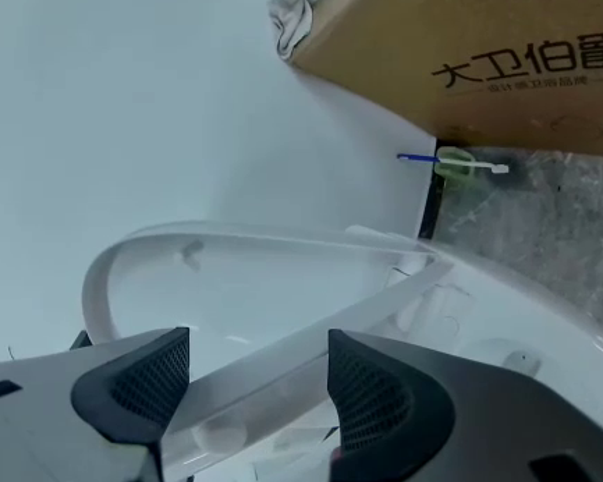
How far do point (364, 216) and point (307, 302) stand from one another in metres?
0.336

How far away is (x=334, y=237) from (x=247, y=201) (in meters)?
0.243

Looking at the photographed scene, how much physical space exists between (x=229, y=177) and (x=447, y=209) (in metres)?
0.711

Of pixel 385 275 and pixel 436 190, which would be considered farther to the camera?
pixel 436 190

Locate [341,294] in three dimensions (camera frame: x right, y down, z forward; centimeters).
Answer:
(6.4, 8.4, 33.0)

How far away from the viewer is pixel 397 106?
0.473m

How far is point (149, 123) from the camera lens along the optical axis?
30.3 cm

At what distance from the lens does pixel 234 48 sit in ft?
1.056

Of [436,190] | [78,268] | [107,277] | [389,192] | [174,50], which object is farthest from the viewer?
[436,190]

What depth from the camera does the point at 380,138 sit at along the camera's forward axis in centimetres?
52.6

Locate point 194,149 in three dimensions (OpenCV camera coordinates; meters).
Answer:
(-0.208, -0.181, 0.357)

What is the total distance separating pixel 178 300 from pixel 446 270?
0.389 m

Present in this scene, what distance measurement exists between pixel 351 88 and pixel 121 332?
0.693 m

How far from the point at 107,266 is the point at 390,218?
0.672 metres

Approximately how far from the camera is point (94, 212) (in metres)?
0.299

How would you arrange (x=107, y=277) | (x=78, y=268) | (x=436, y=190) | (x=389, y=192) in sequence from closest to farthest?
1. (x=107, y=277)
2. (x=78, y=268)
3. (x=389, y=192)
4. (x=436, y=190)

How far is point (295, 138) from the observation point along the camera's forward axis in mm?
436

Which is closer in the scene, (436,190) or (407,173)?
(407,173)

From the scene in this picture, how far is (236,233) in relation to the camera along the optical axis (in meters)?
0.219

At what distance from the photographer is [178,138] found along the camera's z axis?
1.107ft

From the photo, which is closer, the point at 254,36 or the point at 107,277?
the point at 107,277

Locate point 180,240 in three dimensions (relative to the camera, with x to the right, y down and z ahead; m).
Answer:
(-0.153, 0.001, 0.239)

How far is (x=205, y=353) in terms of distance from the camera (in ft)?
1.007
